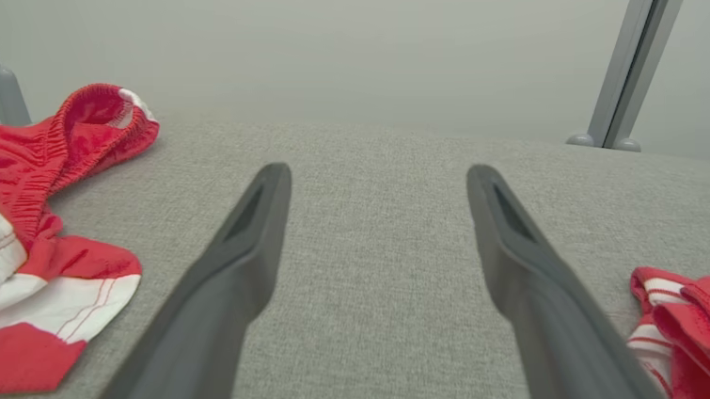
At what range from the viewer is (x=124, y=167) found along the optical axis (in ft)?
1.105

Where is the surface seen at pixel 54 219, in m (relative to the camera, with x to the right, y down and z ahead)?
(-0.172, 0.011, 0.278)

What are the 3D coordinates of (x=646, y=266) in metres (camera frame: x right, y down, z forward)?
(0.152, 0.036, 0.231)

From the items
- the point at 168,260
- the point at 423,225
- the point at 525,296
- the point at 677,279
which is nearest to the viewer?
the point at 525,296

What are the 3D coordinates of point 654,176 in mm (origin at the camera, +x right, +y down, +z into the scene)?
(237, -17, 342)

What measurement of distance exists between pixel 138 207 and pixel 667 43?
2.133 feet

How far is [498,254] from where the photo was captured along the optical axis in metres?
0.081

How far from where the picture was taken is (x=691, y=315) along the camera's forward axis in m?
0.183

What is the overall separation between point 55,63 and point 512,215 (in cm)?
88.2

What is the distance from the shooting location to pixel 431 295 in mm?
237

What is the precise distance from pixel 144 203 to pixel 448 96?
1.573 ft

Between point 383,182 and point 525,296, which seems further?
point 383,182

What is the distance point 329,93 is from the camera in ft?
2.303

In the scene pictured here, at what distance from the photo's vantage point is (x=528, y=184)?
325 millimetres

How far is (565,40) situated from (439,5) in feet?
0.589

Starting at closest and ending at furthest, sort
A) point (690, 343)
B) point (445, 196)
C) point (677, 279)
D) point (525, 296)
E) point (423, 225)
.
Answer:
point (525, 296) < point (690, 343) < point (677, 279) < point (423, 225) < point (445, 196)

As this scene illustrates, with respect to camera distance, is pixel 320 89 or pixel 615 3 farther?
pixel 320 89

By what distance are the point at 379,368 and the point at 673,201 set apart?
0.820ft

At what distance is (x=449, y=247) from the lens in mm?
266

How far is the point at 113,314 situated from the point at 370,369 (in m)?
0.120

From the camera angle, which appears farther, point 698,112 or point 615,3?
point 698,112

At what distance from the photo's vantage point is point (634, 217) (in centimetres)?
29.2

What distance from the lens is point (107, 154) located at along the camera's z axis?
0.330m
